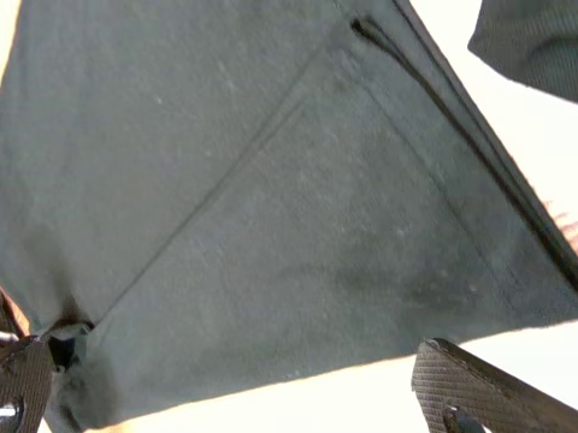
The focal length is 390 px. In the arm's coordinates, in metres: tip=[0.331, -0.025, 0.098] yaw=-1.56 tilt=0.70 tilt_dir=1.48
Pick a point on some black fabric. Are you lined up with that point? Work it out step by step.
Black fabric: at (547, 41)
Going straight down, the gripper lands at: (390, 229)
Error right in the picture: about 0.040 m
Error up in the picture: about 0.075 m
Picture right, in the arm's axes = (cos(yaw), sin(yaw)) = (cos(-1.56), sin(-1.56)) = (0.011, -1.000)
Picture up, in the arm's axes = (-sin(yaw), cos(yaw)) = (1.000, 0.011)
Move = error right * picture right + error up * picture up = 0.040 * (0.011, -1.000) + 0.075 * (1.000, 0.011) = (0.075, -0.039) m
Target = tip + move = (0.331, -0.025) + (0.075, -0.039) = (0.406, -0.064) m
Distance to move = sqrt(0.075^2 + (-0.039)^2) = 0.085 m
Lined up (within 0.02 m)? 0.085 >= 0.02, so no
